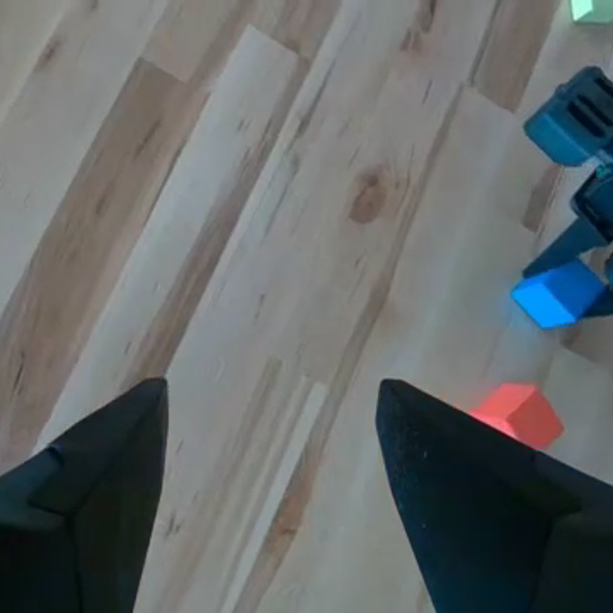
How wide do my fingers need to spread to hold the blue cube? 4.1 centimetres
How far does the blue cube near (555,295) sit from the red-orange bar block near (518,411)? 7.0 centimetres
